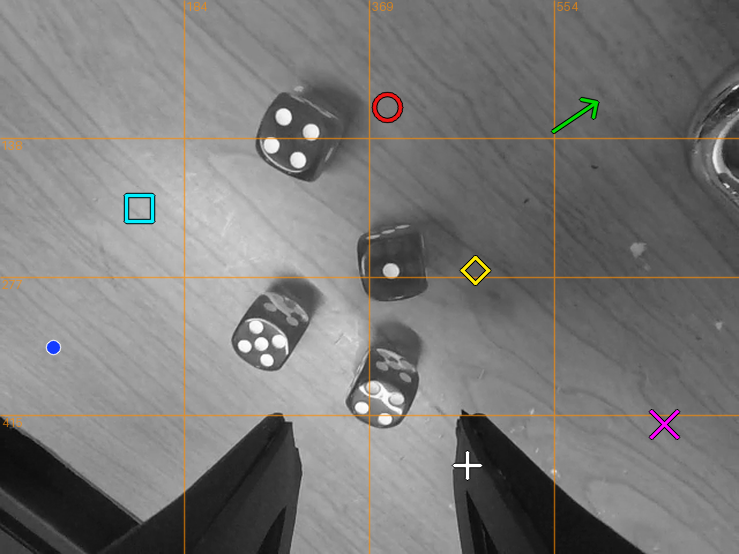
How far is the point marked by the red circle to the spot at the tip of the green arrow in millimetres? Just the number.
49
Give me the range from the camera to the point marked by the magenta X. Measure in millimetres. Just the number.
128
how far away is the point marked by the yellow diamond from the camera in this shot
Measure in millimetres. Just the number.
121
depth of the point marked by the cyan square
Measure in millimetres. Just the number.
127
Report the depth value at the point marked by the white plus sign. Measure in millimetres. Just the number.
86
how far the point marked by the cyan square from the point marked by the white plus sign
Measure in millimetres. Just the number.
109
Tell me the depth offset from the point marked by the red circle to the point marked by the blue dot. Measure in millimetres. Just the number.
35
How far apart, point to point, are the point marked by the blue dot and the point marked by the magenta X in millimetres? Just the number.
190
